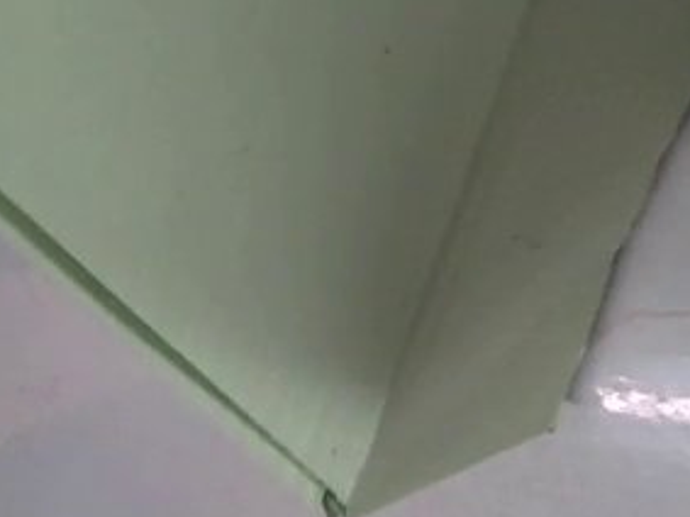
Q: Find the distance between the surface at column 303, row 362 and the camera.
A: 11.3 centimetres
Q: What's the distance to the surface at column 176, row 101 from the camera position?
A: 11.5 centimetres
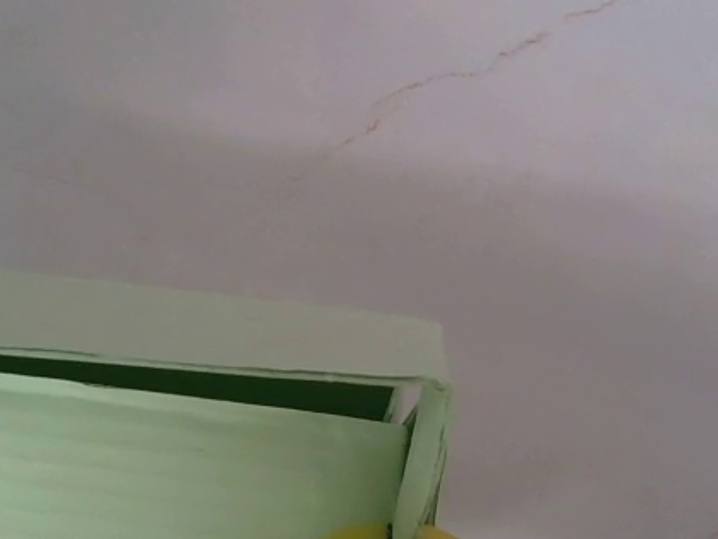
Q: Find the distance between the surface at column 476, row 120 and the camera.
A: 22.5 centimetres
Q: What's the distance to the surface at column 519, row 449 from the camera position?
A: 19.0 centimetres
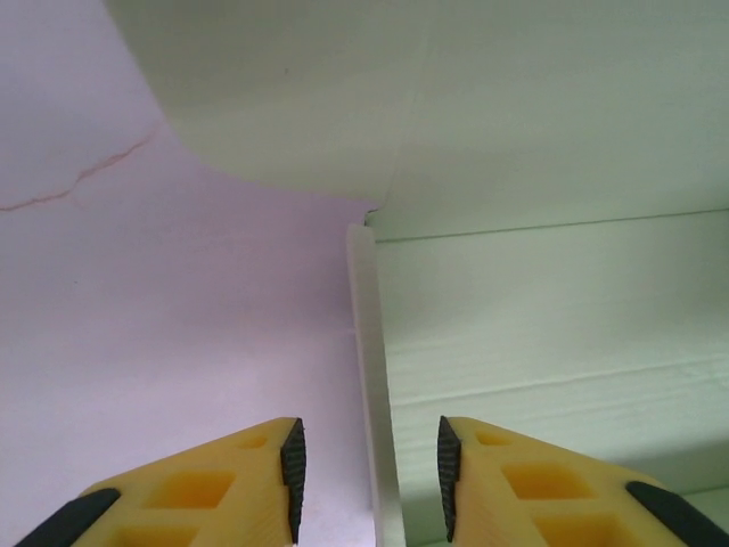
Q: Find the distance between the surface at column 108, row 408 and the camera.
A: 14.7 centimetres
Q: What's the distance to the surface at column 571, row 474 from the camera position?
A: 6.8 centimetres
